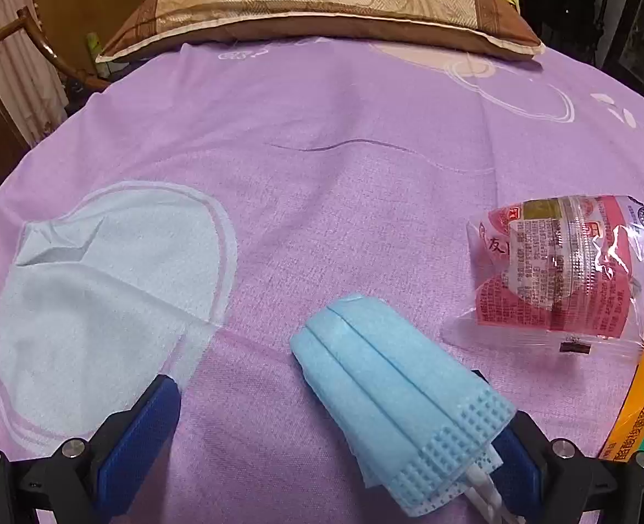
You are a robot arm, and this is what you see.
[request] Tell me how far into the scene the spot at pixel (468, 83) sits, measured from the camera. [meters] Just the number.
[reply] 0.268
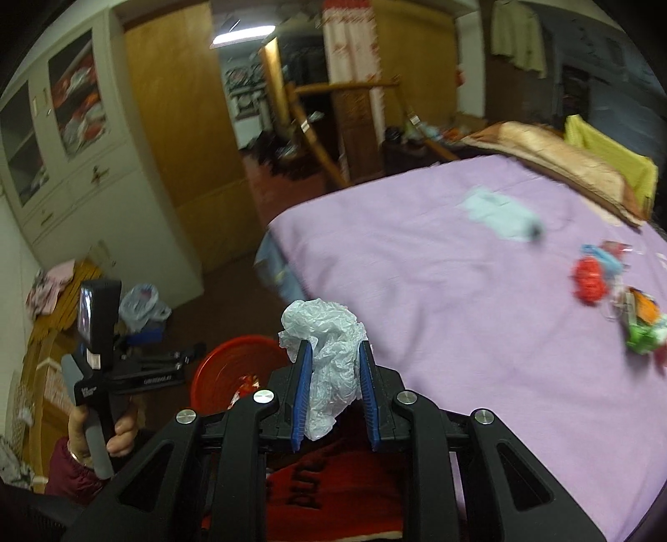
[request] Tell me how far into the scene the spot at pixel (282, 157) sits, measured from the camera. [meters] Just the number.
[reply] 3.084
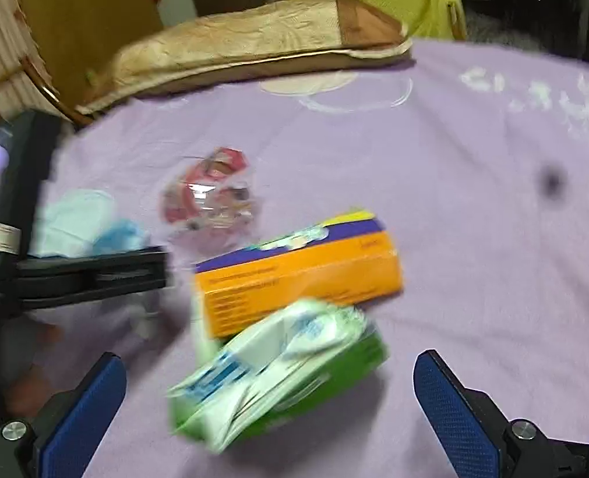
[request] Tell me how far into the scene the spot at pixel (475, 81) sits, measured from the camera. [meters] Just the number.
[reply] 0.408
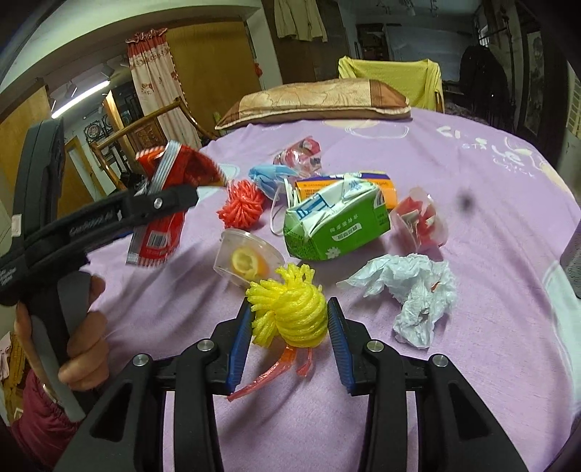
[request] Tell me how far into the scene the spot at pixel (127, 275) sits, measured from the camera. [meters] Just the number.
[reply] 0.227
